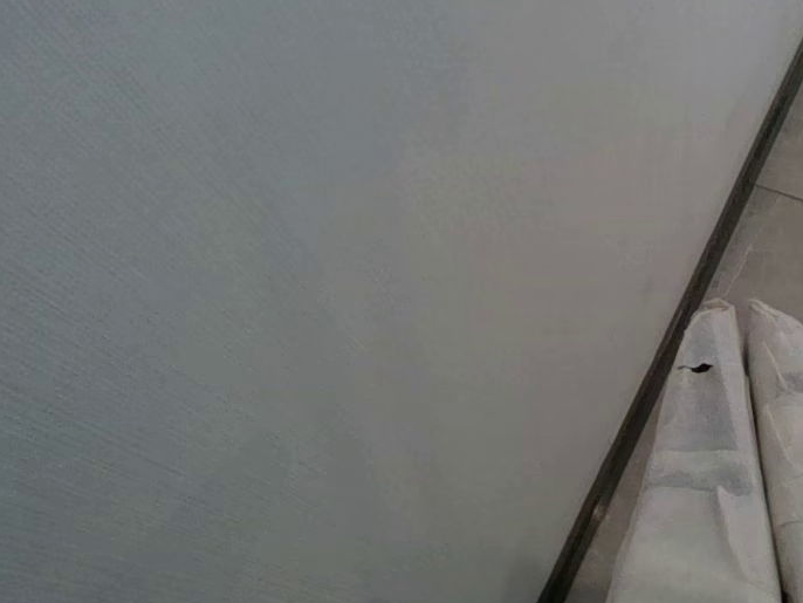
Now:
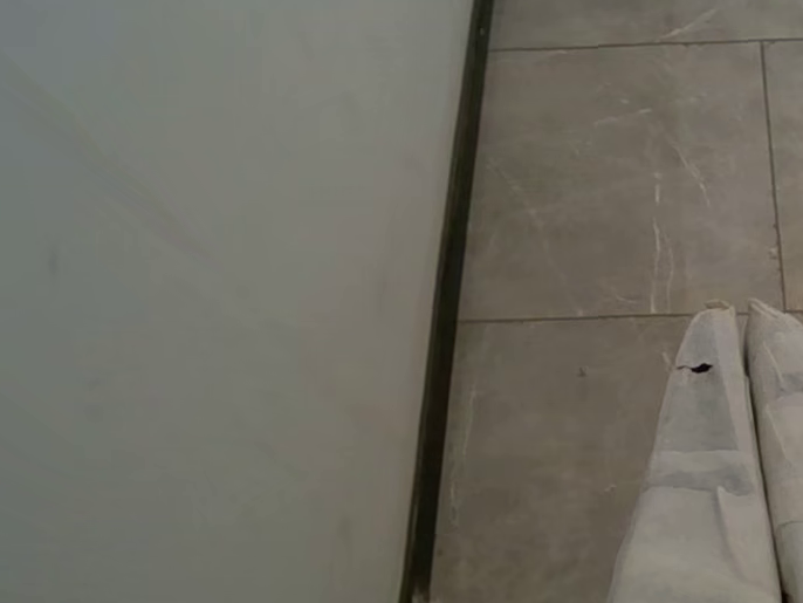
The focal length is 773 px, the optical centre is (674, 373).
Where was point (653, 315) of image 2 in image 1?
out of view
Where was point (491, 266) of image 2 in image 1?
[798, 149]
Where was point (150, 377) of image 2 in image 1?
[626, 62]
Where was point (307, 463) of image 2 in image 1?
[651, 214]
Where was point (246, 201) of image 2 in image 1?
out of view
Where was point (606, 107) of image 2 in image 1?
out of view
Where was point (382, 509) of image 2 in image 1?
[662, 298]
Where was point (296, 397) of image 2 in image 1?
[667, 156]
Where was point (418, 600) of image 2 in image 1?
[651, 393]
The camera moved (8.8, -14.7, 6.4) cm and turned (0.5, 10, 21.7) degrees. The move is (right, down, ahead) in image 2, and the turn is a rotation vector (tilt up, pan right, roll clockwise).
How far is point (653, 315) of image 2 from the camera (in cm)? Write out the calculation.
Same point in image 1: out of view, so can't triangulate
Depth by eye ≈ 83.4 cm
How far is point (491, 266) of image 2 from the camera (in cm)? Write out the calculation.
Same point in image 1: (798, 149)
Lens distortion: small
With the camera's turn undone = (798, 149) rotated by (-0.5, -10, -21.7) degrees = (576, 152)
Parallax in y = 152 − 266 = -114 px
Pixels from centre = 152 − 373 = -221 px
Depth = (focal length × move down − pixels from centre × move ahead) / parallax = (773 × (-14.7) − (-221) × 6.4) / (-114) = (-11363.1 − (-1414.4)) / (-114) = -9948.7 / (-114) = 87.3 cm
